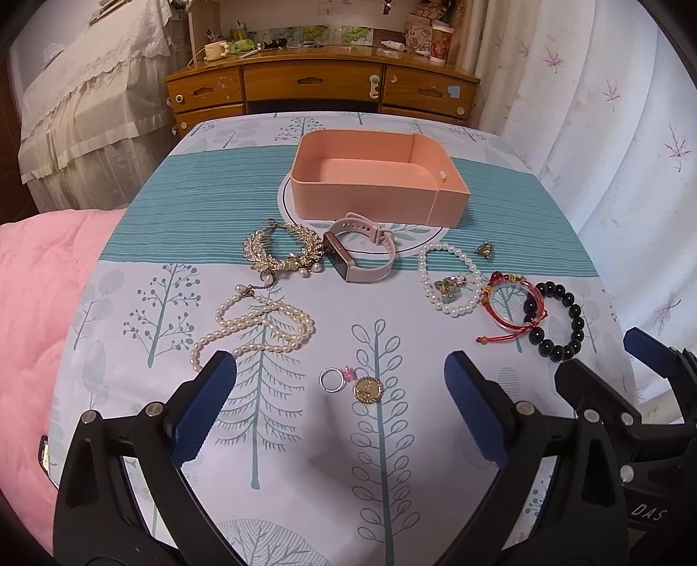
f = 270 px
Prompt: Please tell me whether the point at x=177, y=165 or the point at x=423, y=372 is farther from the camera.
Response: point at x=177, y=165

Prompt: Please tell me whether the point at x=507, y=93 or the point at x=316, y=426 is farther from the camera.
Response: point at x=507, y=93

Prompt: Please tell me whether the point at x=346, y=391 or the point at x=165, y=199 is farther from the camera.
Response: point at x=165, y=199

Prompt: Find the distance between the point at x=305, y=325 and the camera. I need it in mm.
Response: 203

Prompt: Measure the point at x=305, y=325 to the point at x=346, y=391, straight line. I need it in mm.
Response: 60

